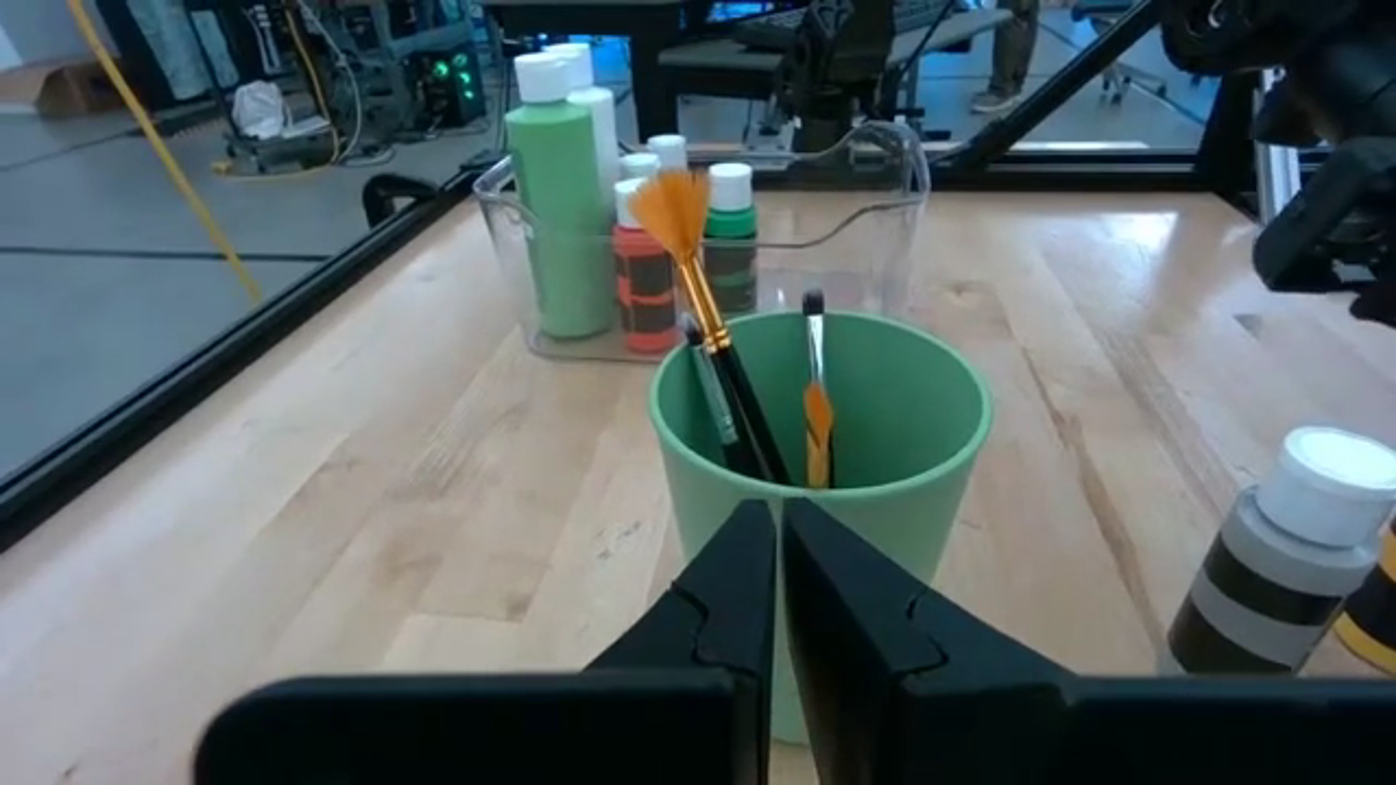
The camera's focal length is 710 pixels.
**Question:** Using the camera axes x forward, y left, z up, what are the x, y, z coordinates of the tall green bottle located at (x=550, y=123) in millimetres?
**Answer:** (390, 85, 154)

**Question:** The camera defines the axes x forward, y left, z up. What's the position of the green cup relative to it in millimetres?
**Answer:** (208, -60, 2)

